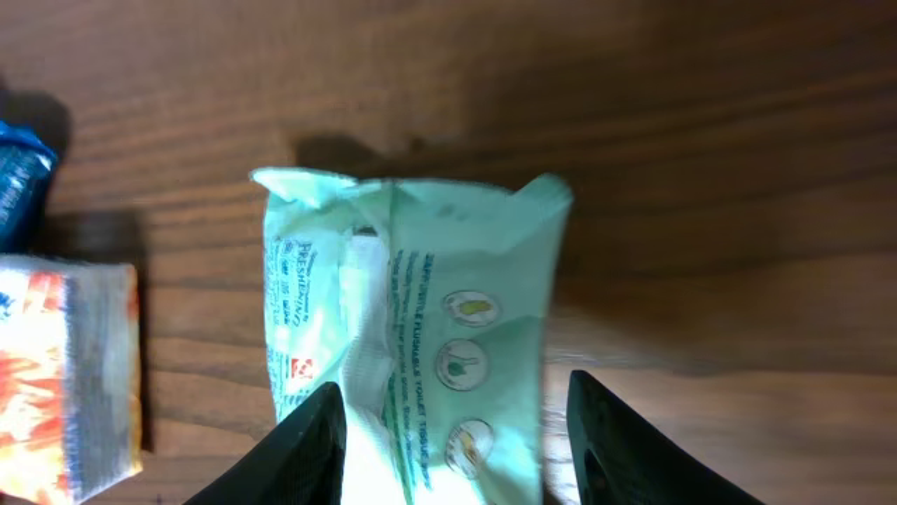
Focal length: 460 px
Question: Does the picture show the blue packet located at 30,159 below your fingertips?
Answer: no

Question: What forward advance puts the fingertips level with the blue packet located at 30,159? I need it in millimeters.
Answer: 76

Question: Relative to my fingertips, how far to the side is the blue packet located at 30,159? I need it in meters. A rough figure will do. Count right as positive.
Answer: -0.14

